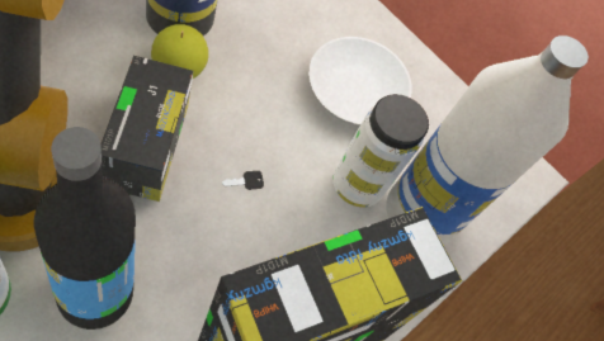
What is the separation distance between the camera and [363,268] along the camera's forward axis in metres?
0.539

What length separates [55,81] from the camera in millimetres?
782

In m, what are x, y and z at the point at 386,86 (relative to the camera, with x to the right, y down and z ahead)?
(0.106, -0.106, 0.871)

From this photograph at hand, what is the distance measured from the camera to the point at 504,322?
1693mm

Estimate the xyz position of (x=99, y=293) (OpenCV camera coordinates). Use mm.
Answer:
(-169, 102, 576)

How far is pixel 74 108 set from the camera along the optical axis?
772mm

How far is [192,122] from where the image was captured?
31.38 inches

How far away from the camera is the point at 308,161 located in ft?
2.649

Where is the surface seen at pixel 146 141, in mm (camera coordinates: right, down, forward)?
(-157, -29, 689)

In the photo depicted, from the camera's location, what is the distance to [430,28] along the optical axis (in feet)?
3.523

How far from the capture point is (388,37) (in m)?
0.920

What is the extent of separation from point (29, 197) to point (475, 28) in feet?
2.185

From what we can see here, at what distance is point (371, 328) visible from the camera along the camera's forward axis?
23.20 inches
